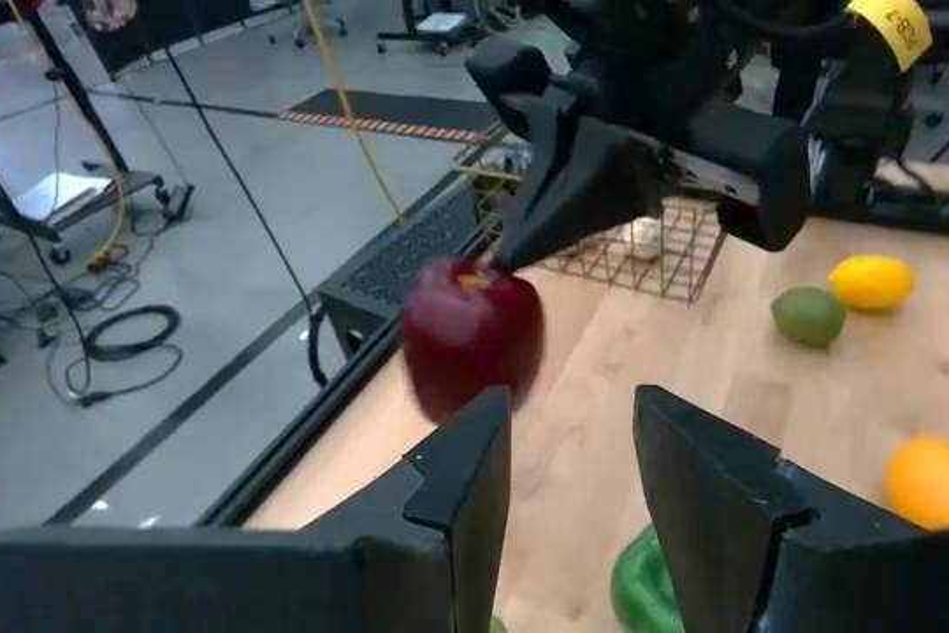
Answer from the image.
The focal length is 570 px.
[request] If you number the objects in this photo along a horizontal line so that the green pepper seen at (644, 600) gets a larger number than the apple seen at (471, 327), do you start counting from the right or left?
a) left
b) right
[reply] a)
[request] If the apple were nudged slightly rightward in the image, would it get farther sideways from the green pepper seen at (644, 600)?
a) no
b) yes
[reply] a)
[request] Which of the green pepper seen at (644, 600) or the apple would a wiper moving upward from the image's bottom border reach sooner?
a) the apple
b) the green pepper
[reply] b)
